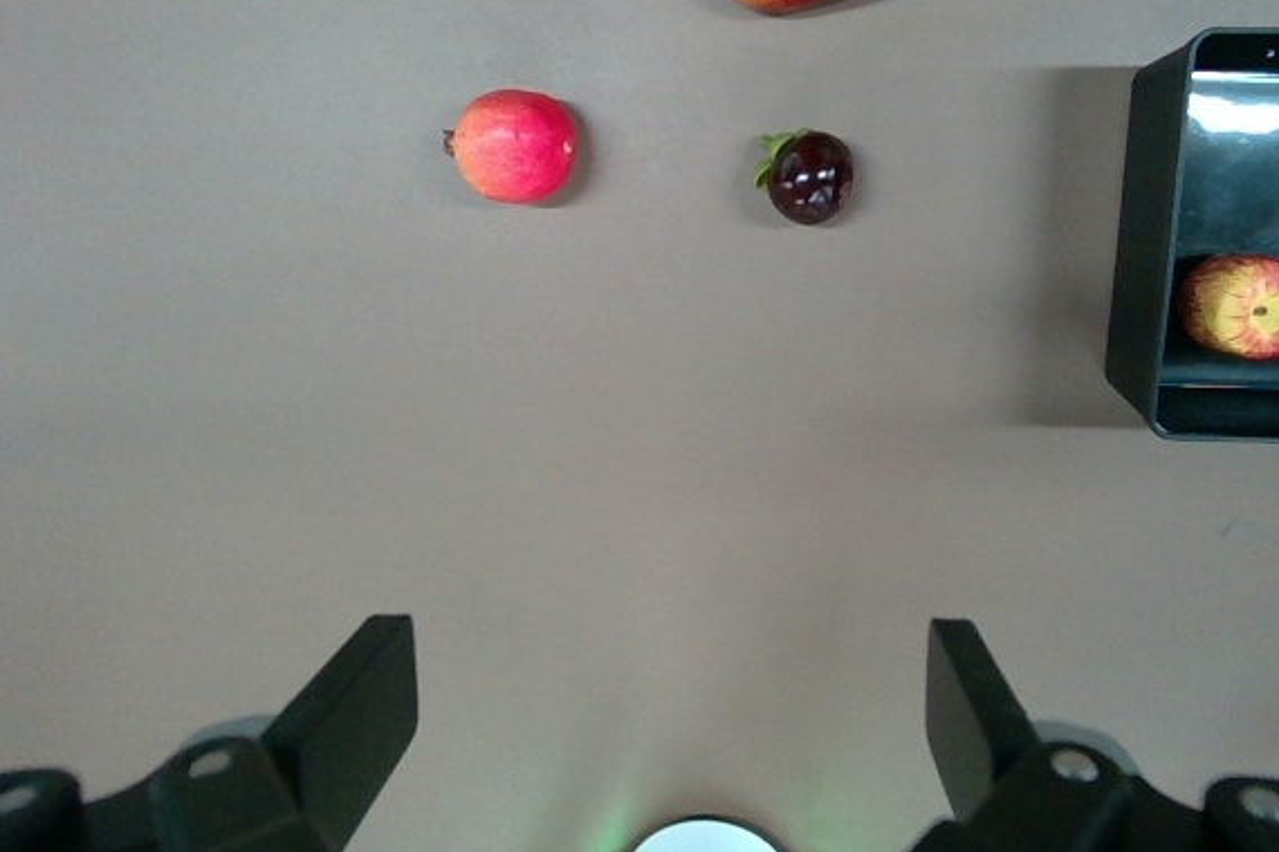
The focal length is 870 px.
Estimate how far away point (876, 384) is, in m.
0.639
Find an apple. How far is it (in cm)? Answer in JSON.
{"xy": [1248, 303], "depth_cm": 54.4}
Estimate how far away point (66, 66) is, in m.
0.627
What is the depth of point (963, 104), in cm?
59.8
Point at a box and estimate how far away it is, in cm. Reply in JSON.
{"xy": [1138, 236], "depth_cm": 56.2}
